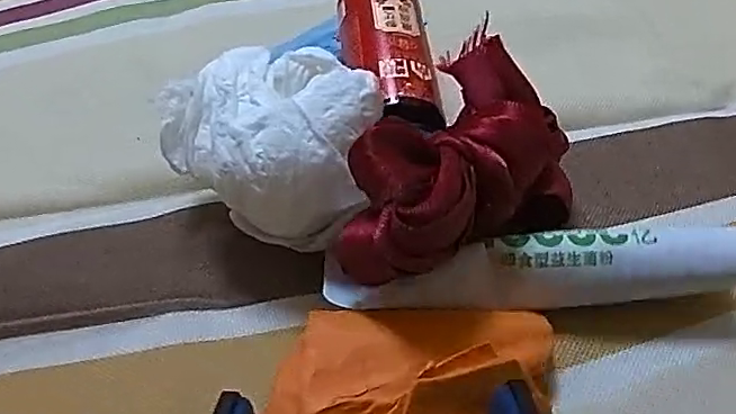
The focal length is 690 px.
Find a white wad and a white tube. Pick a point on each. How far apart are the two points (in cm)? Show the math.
White wad: at (267, 136), depth ≈ 13.1 cm
White tube: at (610, 262), depth ≈ 13.6 cm
Difference in the image plane ≈ 7.3 cm
Depth difference = 13.6 − 13.1 = 0.5 cm
Total distance = √(difference in the image plane² + depth difference²) = √(7.3² + 0.5²) = 7.3 cm
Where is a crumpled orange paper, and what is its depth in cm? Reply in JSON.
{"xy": [407, 401], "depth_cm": 11.5}
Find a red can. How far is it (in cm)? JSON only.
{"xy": [387, 41], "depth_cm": 16.7}
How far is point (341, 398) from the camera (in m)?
0.117
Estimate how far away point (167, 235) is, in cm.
15.6
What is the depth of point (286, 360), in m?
0.131
